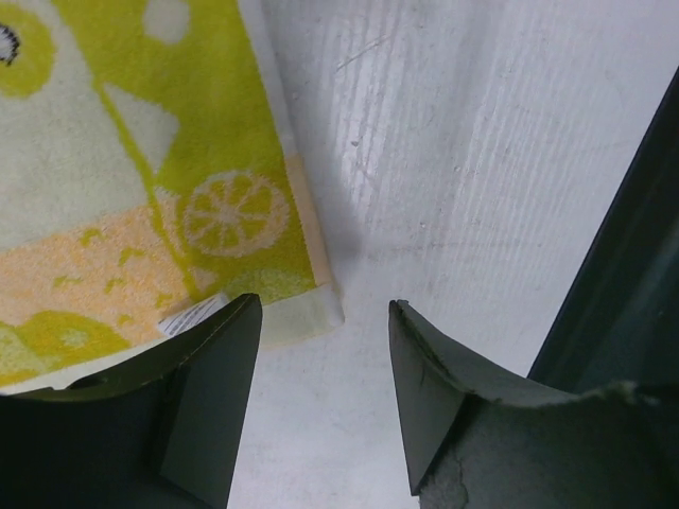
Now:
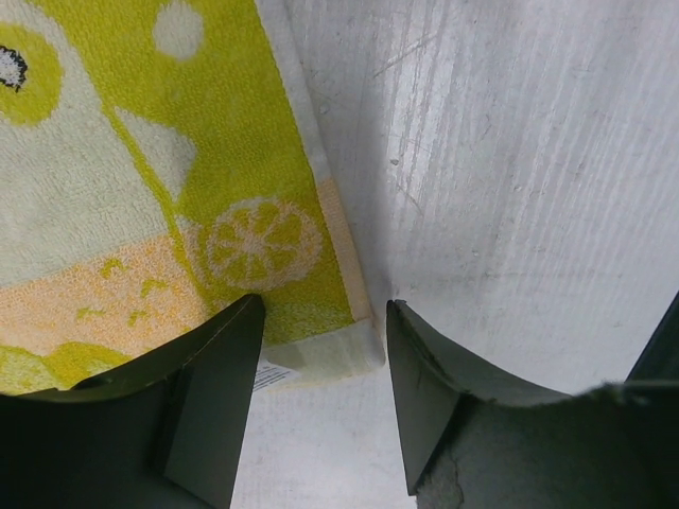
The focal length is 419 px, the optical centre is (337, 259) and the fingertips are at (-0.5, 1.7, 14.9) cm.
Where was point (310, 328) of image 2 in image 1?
[276, 292]
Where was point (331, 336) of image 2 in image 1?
[296, 300]
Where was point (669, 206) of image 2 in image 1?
[575, 186]
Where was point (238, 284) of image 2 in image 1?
[211, 252]
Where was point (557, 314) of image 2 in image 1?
[490, 279]
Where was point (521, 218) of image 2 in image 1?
[460, 195]
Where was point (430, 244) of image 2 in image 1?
[384, 216]
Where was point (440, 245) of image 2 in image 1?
[393, 217]
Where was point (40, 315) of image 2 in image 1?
[17, 283]
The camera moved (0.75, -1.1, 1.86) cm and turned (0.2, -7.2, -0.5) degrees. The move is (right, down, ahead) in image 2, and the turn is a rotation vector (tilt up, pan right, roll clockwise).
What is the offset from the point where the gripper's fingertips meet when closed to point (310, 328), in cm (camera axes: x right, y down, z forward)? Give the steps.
Same point in image 1: (276, 292)
Lens distortion: small
With the camera's turn undone = (276, 292) rotated by (-0.2, 7.2, 0.5) degrees = (329, 293)
Parallax in y = 293 - 328 = -35 px
Pixels from centre = 293 - 259 = 34 px
Depth = (focal length · move down - pixels from centre · move ahead) / parallax = (419 · (-1.1) - 34 · 1.86) / (-35) = (-460.9 - 63.24) / (-35) = -524.14 / (-35) = 15.0 cm
Right of the camera = (x - centre x) · depth / focal length = (310 - 337) · 15.0 / 419 = -1.0 cm
Down from the camera = (y - centre y) · depth / focal length = (328 - 259) · 15.0 / 419 = 2.5 cm
Offset = (right, down, depth) - fingertips = (-1.0, 2.5, 15.0) - (-0.5, 1.7, 14.9) = (-0.5, 0.8, 0.1) cm
Is that point where the fingertips would close? yes
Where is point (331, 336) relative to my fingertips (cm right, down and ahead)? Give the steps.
Same point in image 1: (296, 300)
Lens distortion: small
With the camera's turn undone = (296, 300) rotated by (-0.2, 7.2, 0.5) degrees = (348, 301)
Parallax in y = 301 - 336 = -35 px
Pixels from centre = 301 - 259 = 42 px
Depth = (focal length · move down - pixels from centre · move ahead) / parallax = (419 · (-1.1) - 42 · 1.86) / (-35) = (-460.9 - 78.12) / (-35) = -539.02 / (-35) = 15.4 cm
Right of the camera = (x - centre x) · depth / focal length = (331 - 337) · 15.4 / 419 = -0.2 cm
Down from the camera = (y - centre y) · depth / focal length = (336 - 259) · 15.4 / 419 = 2.8 cm
Offset = (right, down, depth) - fingertips = (-0.2, 2.8, 15.4) - (-0.5, 1.7, 14.9) = (0.3, 1.1, 0.5) cm
Is that point where the fingertips would close? maybe
